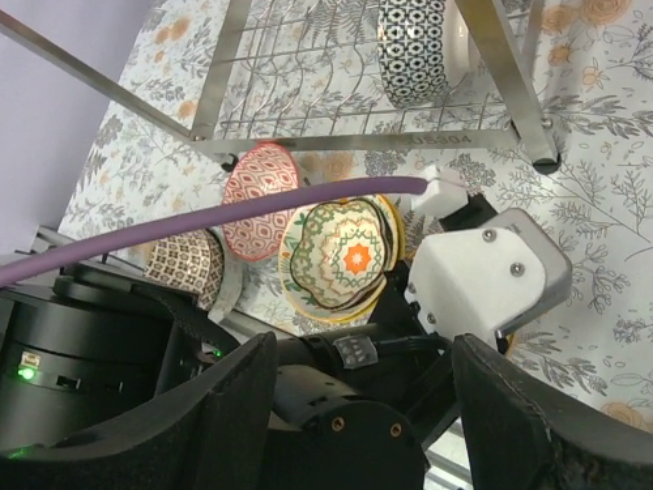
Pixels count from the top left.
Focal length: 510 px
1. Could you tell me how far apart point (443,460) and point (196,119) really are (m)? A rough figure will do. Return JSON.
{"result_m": 0.45}
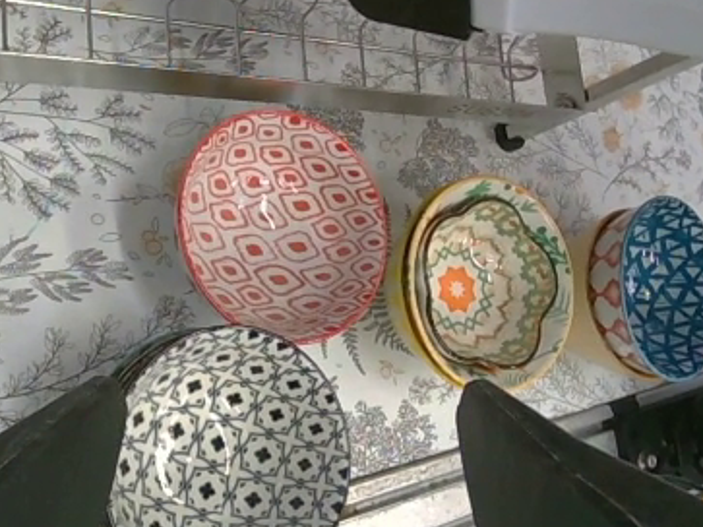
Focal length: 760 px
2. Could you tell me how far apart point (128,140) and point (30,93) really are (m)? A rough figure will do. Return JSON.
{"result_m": 0.05}
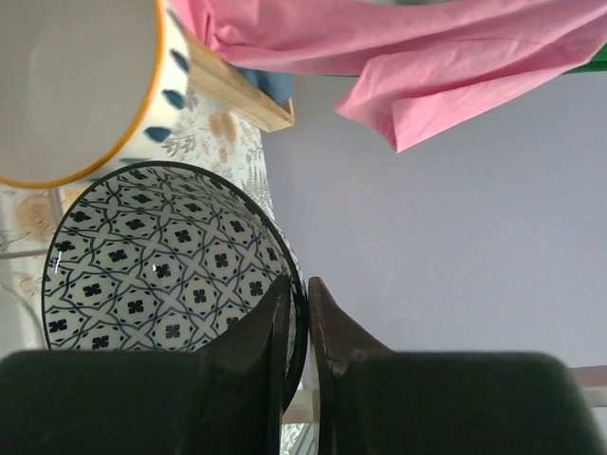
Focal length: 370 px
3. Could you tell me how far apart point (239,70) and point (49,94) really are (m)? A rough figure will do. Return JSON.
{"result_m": 0.30}
